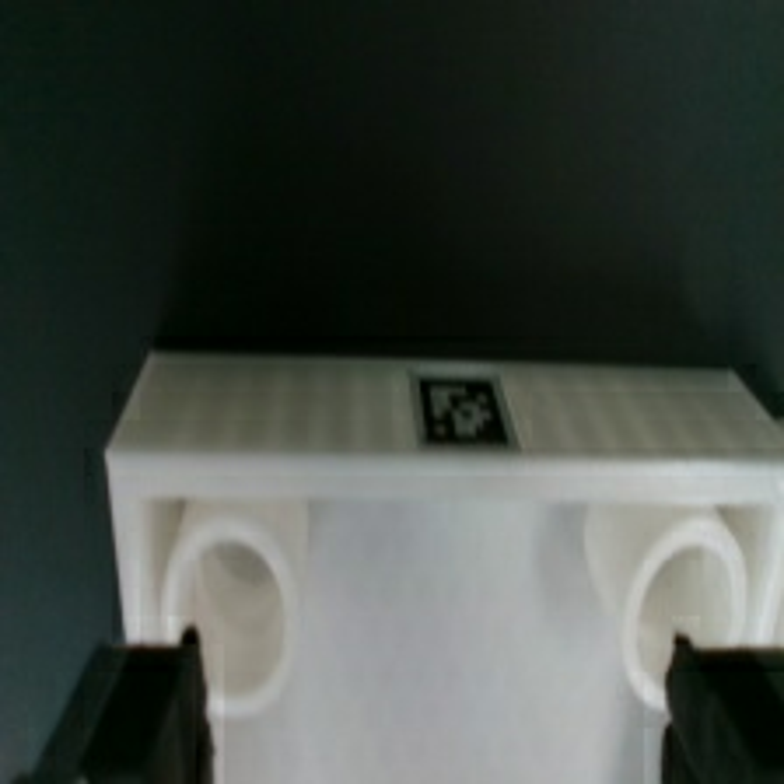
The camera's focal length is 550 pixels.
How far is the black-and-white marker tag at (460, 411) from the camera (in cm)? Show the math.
True size ~ 2.2 cm
Edge pixels: (418, 411), (505, 411)
Apparent size = 505 - 418 = 87 px
Depth = focal length * true size / apparent size = 550 * 2.2 / 87 = 13.9 cm
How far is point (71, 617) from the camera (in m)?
0.164
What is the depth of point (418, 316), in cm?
14.9
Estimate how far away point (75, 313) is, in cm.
14.3
